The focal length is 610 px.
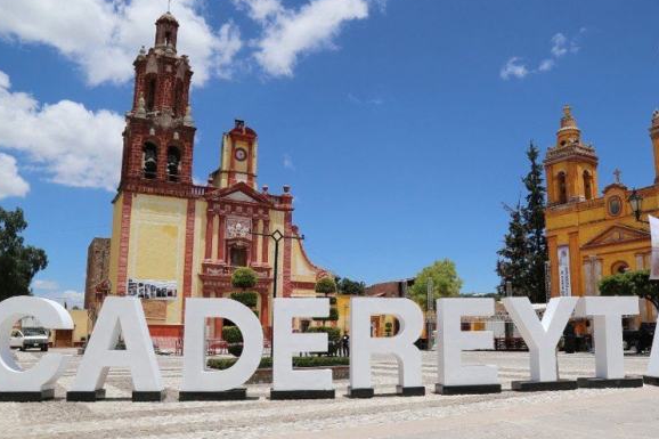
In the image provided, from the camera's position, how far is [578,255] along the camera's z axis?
4113cm

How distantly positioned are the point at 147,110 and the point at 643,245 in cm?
3319

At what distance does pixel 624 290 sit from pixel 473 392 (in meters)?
21.4

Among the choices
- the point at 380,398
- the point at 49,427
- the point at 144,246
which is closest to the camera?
the point at 49,427

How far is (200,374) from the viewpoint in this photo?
395 inches

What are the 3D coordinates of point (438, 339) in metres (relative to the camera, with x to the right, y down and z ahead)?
(1.98, 2.17, 11.01)

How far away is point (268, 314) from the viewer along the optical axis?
39.3m

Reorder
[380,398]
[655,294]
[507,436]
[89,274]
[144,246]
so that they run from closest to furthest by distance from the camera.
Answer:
[507,436], [380,398], [655,294], [144,246], [89,274]

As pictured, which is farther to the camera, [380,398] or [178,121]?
[178,121]

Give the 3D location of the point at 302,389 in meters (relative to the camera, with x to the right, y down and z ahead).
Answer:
(-0.44, 2.81, 10.11)

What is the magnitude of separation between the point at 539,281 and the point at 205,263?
27911 millimetres

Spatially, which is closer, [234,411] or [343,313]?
[234,411]

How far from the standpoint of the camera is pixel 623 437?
20.5 feet

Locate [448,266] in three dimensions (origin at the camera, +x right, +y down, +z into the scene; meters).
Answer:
(11.61, 4.56, 58.98)

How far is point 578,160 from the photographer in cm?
4275

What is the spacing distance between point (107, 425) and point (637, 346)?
80.2ft

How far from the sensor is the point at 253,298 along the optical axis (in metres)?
19.6

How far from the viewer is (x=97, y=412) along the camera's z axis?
8.91m

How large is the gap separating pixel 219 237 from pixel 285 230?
476 cm

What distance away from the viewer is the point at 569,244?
137 ft

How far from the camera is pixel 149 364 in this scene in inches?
391

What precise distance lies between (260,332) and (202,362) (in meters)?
1.18

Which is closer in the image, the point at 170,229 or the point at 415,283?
the point at 170,229
